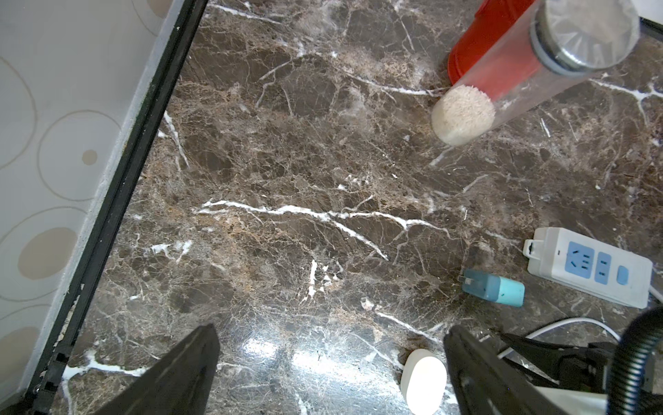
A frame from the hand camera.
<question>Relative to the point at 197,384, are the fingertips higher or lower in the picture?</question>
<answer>higher</answer>
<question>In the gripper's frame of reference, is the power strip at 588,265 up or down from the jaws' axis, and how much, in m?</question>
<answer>down by 0.093</answer>
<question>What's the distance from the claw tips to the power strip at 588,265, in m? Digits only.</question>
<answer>0.355</answer>
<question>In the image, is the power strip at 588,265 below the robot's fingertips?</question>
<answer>no</answer>
